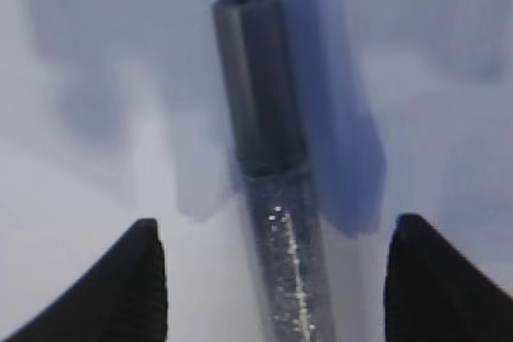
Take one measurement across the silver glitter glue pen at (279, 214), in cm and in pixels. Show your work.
Actual size ≈ 1.3 cm
Edges: (252, 219), (317, 208)
Apparent size = √((317 - 252)² + (219 - 208)²) = 66 px
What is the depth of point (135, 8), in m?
0.120
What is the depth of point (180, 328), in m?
0.153
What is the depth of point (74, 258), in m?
0.149
